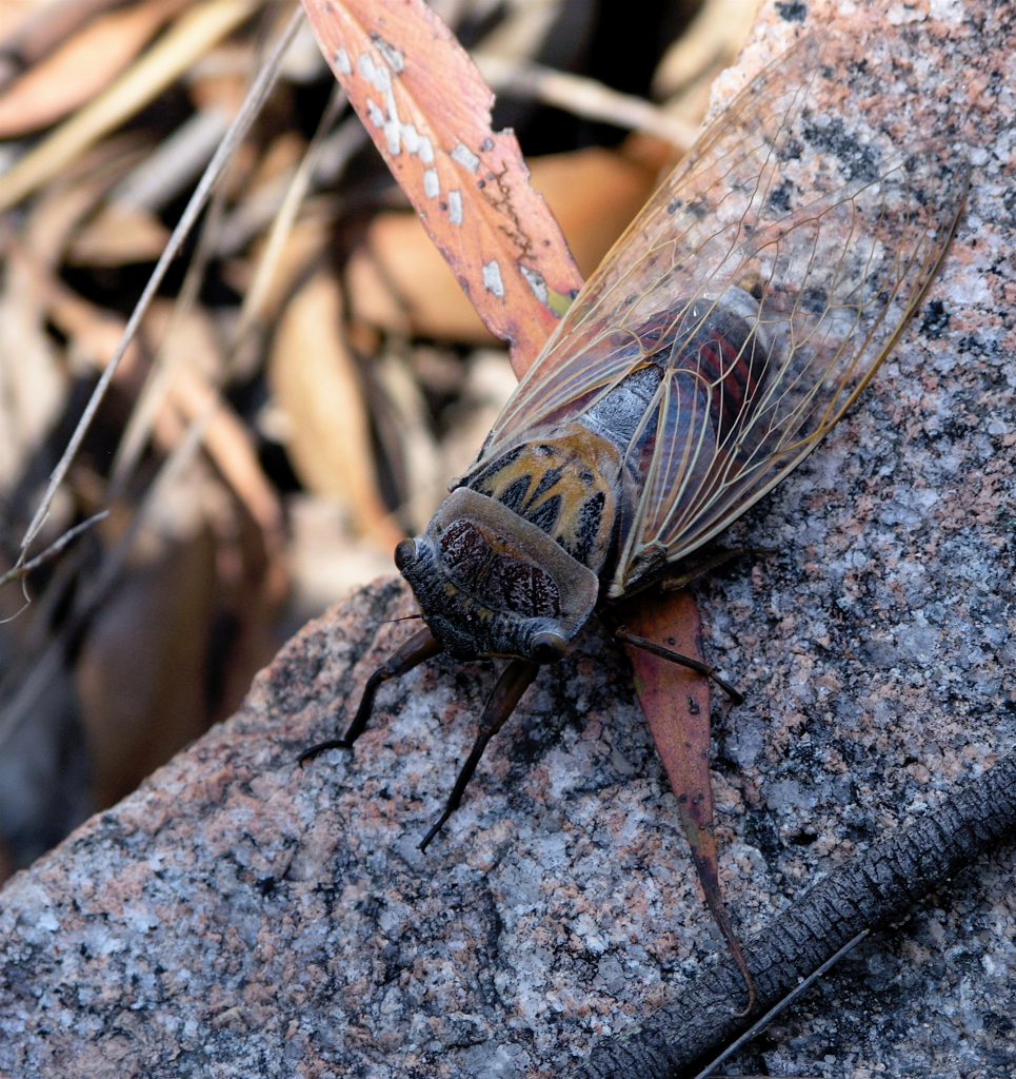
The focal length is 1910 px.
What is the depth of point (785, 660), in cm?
9.3
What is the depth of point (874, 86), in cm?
10.2
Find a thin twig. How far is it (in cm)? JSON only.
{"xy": [164, 263], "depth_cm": 9.5}
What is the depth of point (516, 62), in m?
0.14
